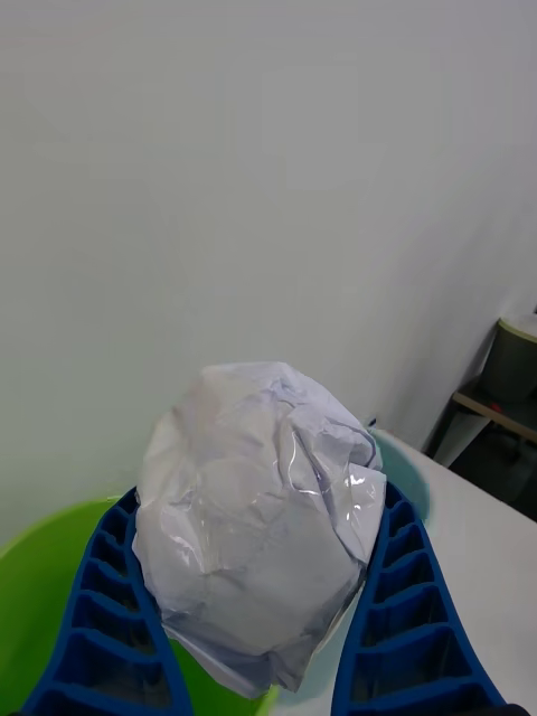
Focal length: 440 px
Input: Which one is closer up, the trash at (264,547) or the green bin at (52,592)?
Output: The trash is nearer.
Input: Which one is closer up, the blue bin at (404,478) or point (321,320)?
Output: The blue bin at (404,478) is nearer.
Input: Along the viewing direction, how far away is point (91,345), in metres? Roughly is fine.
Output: Estimated at 0.35 m.
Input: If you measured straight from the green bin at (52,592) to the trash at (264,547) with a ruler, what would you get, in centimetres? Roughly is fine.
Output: ~26 cm
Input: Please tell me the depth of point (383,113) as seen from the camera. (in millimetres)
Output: The depth is 481 mm.
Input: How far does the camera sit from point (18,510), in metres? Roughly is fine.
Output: Maybe 0.36 m.
